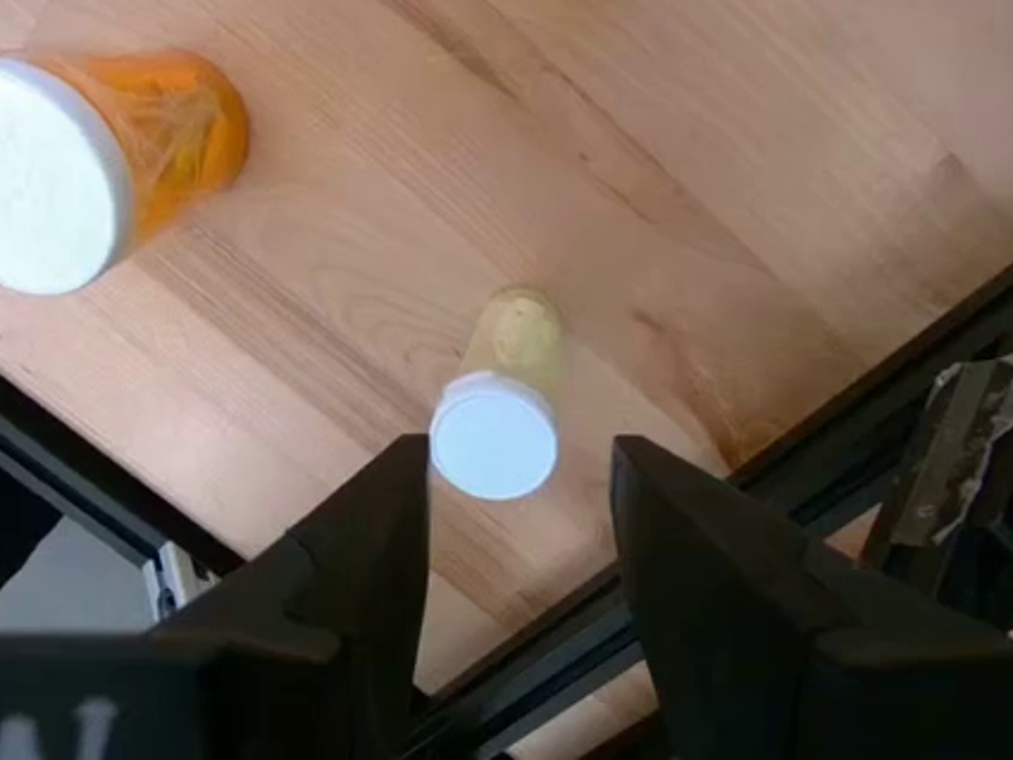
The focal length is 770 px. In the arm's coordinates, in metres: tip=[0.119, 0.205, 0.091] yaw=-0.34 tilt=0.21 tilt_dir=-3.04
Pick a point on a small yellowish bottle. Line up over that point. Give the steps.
Small yellowish bottle: pixel (496, 418)
Going straight down, the gripper lands at: (574, 239)
Error right in the picture ~ -0.010 m
Error up in the picture ~ -0.016 m
Picture right, in the arm's axes = (cos(yaw), sin(yaw)) = (cos(-0.34), sin(-0.34)) = (0.943, -0.333)
Picture up, in the arm's axes = (-sin(yaw), cos(yaw)) = (0.333, 0.943)
Move = error right * picture right + error up * picture up = -0.010 * (0.943, -0.333) + (-0.016) * (0.333, 0.943) = (-0.015, -0.012) m
Target = tip + move = (0.119, 0.205) + (-0.015, -0.012) = (0.104, 0.193) m
Distance to move = sqrt((-0.015)**2 + (-0.012)**2) = 0.019 m
Lined up before moving (within 0.02 m)? 0.019 < 0.02, so yes
